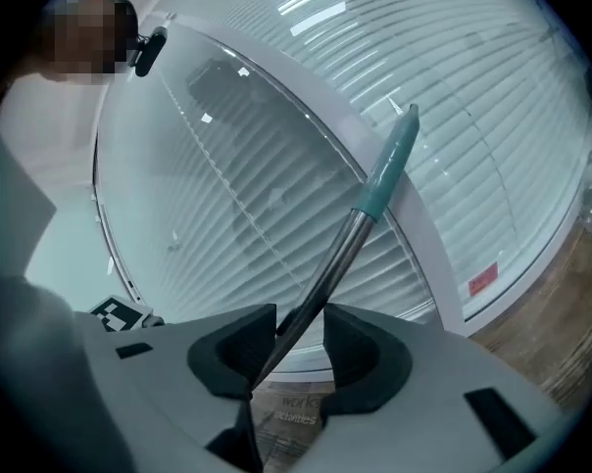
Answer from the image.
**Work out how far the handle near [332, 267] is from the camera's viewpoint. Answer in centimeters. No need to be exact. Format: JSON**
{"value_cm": 9}

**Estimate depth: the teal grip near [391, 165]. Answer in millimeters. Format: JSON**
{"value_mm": 88}

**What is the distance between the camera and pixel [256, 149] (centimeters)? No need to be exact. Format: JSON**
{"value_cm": 19}

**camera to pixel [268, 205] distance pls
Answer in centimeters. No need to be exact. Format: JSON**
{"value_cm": 22}

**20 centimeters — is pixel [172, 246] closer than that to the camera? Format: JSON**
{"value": false}

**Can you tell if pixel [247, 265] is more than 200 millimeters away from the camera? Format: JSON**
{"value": true}

